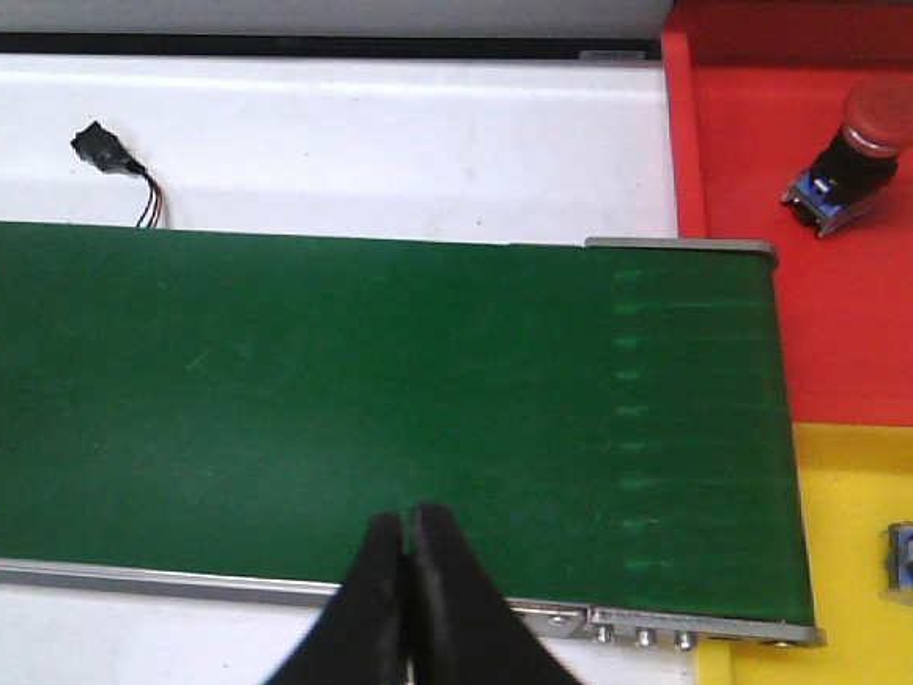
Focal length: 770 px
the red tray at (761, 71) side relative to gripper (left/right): Right.
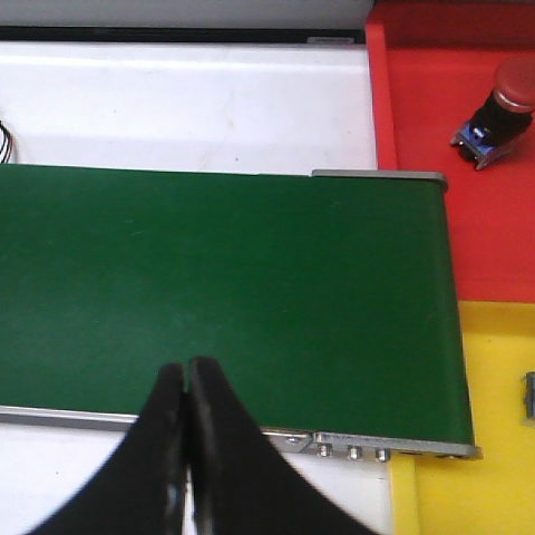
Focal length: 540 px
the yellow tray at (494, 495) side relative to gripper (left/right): Right.
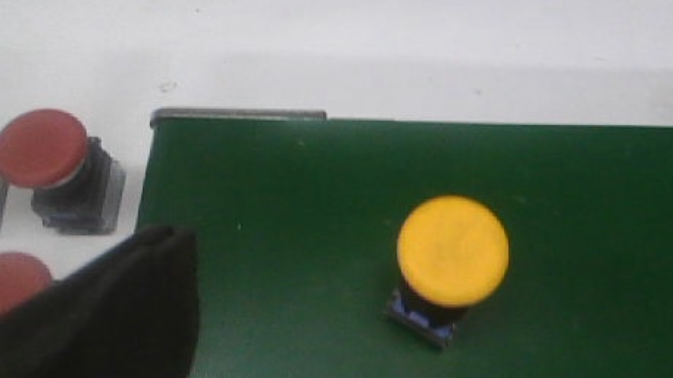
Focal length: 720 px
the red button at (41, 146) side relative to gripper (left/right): Left.
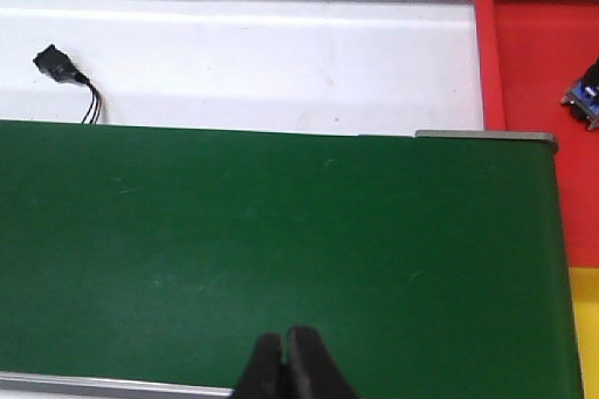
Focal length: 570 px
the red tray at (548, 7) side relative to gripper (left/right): Right.
